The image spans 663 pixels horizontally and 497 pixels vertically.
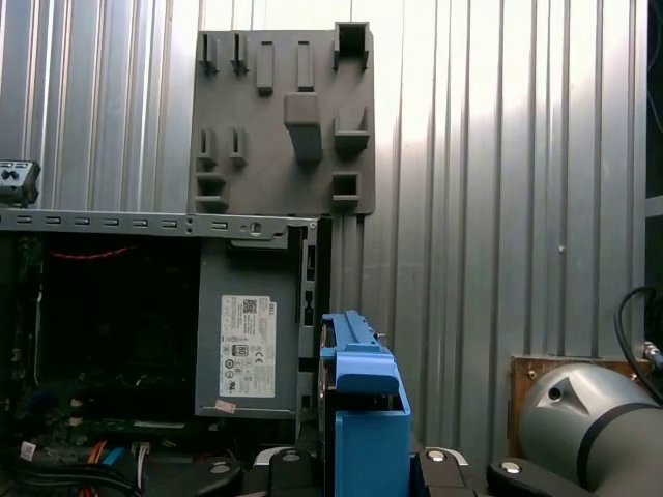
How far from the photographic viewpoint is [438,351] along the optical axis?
473mm

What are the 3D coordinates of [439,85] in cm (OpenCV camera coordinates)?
(12.8, -20.1, 48.6)

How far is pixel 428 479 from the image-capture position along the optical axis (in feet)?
0.315

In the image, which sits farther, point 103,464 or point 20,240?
point 20,240

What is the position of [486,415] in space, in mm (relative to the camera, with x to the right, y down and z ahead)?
(178, 187, 470)

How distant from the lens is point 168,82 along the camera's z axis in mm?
484

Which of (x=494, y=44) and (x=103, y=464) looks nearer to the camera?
(x=103, y=464)

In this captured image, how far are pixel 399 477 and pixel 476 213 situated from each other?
41.7 centimetres

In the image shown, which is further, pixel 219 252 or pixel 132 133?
pixel 132 133

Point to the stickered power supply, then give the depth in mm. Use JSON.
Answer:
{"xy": [250, 343], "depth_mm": 315}

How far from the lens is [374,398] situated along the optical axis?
11.0 cm

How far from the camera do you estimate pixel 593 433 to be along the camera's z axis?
374 mm

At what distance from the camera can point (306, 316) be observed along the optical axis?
1.006ft

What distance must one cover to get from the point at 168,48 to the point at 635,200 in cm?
58.6

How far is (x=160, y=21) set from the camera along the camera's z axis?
48.8cm

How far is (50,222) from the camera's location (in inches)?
11.96

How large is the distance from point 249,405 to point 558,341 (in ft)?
1.199

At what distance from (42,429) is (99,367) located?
9.1cm
